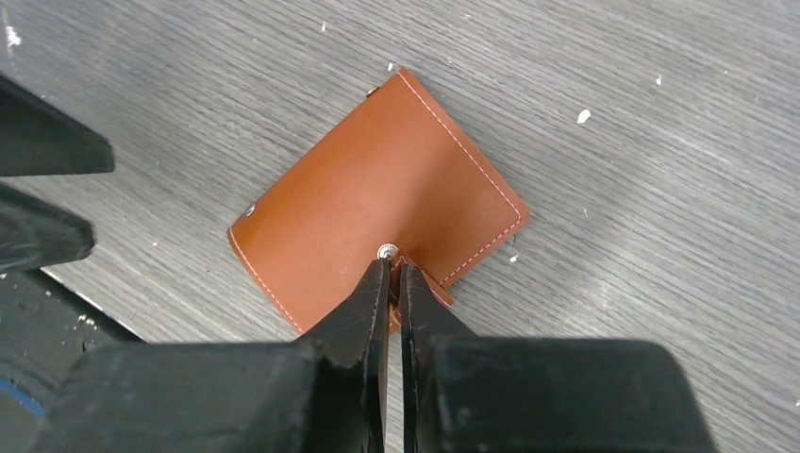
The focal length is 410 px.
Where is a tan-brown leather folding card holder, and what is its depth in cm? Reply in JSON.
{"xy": [395, 183], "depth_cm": 15.9}
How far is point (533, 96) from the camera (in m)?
0.16
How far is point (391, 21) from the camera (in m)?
0.17
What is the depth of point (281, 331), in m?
0.19
